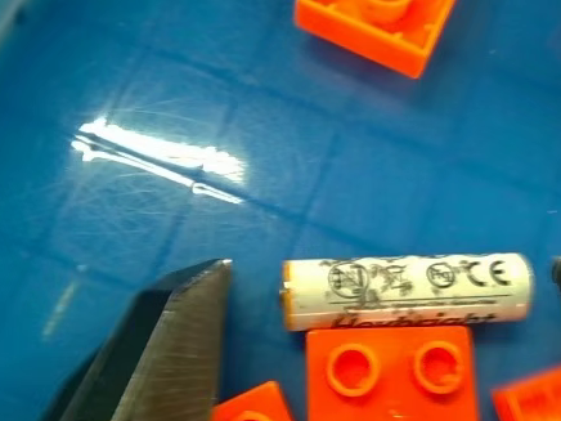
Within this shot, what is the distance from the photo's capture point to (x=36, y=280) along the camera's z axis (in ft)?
0.344

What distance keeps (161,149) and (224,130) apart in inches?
0.58

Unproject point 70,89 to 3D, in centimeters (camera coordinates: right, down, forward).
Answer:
(-4.8, -2.7, 12.0)

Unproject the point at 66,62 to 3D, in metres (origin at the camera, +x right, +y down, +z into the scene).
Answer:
(-0.049, -0.034, 0.122)

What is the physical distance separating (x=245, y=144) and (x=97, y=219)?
36mm

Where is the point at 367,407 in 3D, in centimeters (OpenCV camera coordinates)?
(1.6, 3.6, 9.1)

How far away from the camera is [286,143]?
0.119 metres

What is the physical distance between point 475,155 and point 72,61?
9.7 centimetres

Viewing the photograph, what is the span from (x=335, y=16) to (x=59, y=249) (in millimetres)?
78

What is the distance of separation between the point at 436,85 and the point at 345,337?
0.068m

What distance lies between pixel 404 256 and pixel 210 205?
1.71 inches

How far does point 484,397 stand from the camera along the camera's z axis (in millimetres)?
101

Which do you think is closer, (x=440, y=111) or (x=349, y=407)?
(x=349, y=407)

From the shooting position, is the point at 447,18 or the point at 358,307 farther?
the point at 447,18

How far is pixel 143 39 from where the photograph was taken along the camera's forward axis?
0.413 ft

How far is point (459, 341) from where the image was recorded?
0.094 m

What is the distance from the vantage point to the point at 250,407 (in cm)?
9.4

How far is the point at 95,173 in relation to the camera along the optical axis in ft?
0.374

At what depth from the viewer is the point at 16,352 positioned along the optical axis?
9.9cm

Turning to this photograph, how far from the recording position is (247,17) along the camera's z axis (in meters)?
0.129
